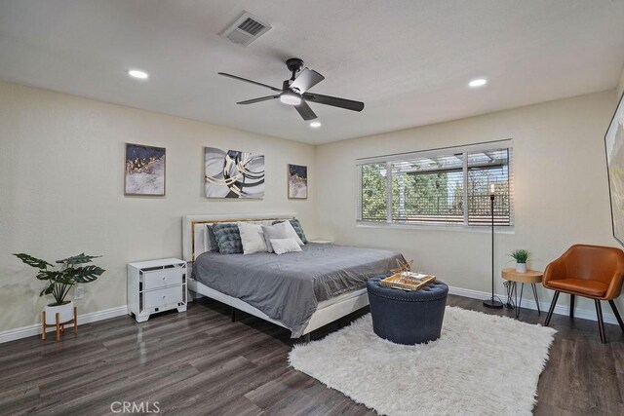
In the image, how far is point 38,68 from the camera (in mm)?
2785

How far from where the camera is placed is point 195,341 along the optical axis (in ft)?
9.88

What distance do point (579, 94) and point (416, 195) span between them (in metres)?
2.30

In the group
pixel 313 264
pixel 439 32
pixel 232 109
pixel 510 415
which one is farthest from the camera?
pixel 232 109

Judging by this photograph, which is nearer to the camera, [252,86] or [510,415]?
[510,415]

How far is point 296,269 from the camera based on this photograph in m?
3.08

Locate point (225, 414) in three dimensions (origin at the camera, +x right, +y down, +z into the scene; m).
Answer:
(-0.55, 1.32, 1.94)

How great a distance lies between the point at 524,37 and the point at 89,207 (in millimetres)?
4598

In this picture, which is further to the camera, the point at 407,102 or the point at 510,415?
the point at 407,102

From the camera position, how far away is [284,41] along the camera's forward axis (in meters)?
2.35

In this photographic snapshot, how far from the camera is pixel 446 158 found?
4.67 meters

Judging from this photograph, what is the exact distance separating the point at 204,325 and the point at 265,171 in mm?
2842

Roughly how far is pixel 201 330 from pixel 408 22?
3423 mm

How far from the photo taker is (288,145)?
5832mm

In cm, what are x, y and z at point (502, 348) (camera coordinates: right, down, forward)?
(173, 127, 275)

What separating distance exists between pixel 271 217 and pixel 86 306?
2820 mm

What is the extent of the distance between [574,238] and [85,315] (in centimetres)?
580

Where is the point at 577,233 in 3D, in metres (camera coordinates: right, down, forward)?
(3.15, 0.30, 3.60)

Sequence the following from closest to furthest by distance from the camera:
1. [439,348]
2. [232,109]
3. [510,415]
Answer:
[510,415], [439,348], [232,109]

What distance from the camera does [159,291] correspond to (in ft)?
12.0

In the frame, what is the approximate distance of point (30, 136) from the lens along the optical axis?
3.21 meters

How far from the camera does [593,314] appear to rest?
3.47 m

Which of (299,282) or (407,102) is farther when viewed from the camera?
(407,102)
